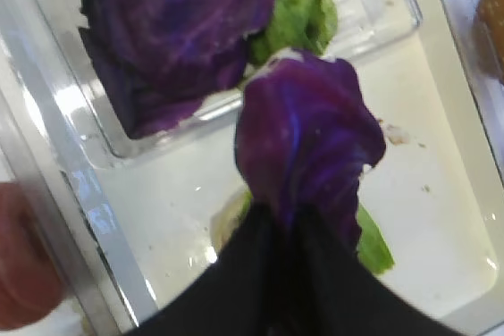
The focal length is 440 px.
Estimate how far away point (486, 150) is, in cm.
31.1
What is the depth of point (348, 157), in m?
0.12
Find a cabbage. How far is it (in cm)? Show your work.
Position in the image: (171, 8)
Edge pixels: (82, 39), (245, 39)
Span in the image = 245 − 82 = 163 px
Real span ≈ 9.2 cm
Distance from the camera = focal length × real span ÷ span in the image = 440 × 9.2 ÷ 163 = 24.8 cm
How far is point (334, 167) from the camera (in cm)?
11.9
